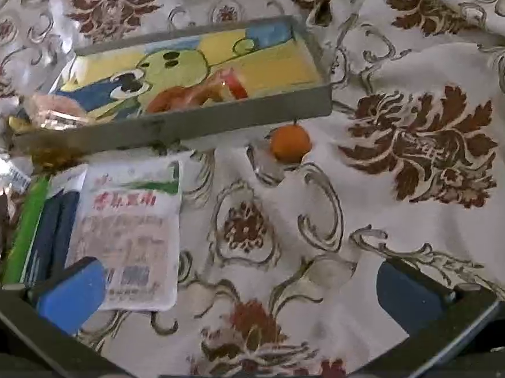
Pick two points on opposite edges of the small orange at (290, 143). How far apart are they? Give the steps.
Actual size ≈ 3.6 cm
Edge pixels: (270, 149), (310, 139)
Size in the image = sqrt((310 - 270)^2 + (149 - 139)^2) = 41 px
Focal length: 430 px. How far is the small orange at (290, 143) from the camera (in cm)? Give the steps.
Depth = focal length * actual size / size in the image = 430 * 3.6 / 41 = 37.8 cm
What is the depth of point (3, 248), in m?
0.304
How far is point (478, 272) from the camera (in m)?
0.237
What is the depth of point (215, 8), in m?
0.677
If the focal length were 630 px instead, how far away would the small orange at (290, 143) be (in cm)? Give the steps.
Depth = focal length * actual size / size in the image = 630 * 3.6 / 41 = 55.3 cm
